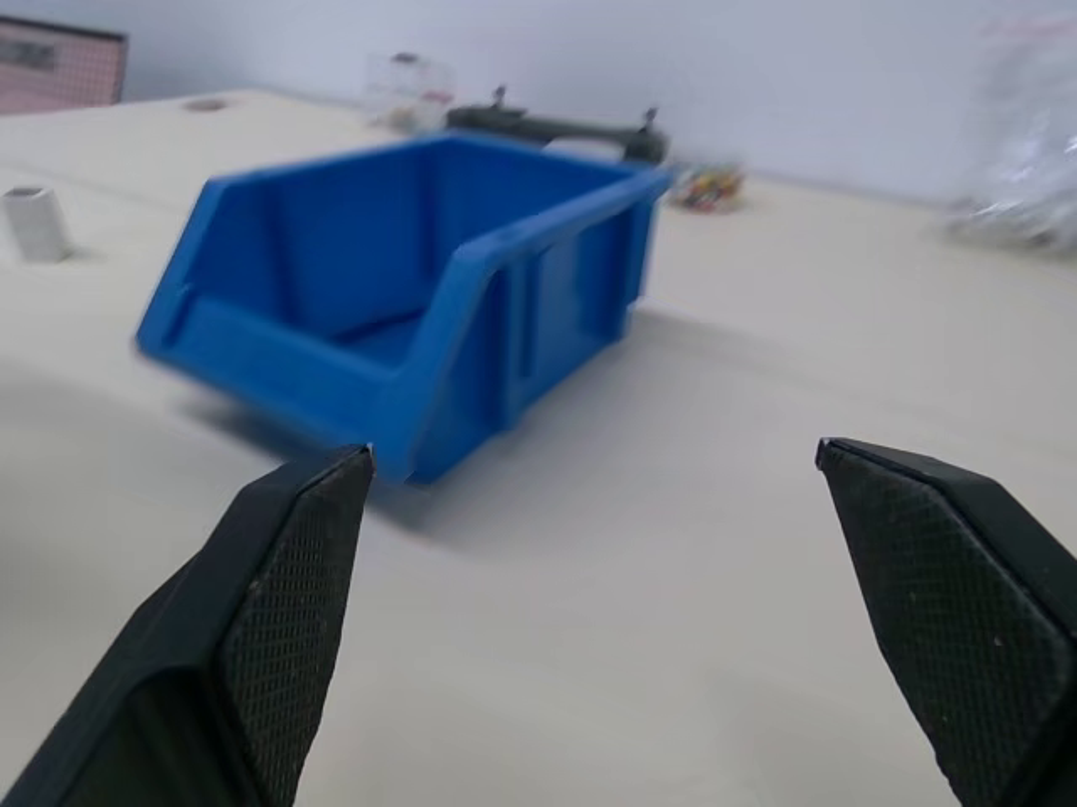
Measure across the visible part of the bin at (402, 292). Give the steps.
Real size ≈ 16.9 cm
Opposite edges: (184, 235), (606, 345)
Apparent size = sqrt((606 - 184)^2 + (345 - 235)^2) = 436 px
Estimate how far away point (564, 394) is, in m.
0.271
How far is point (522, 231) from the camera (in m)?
0.196
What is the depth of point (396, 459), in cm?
17.4
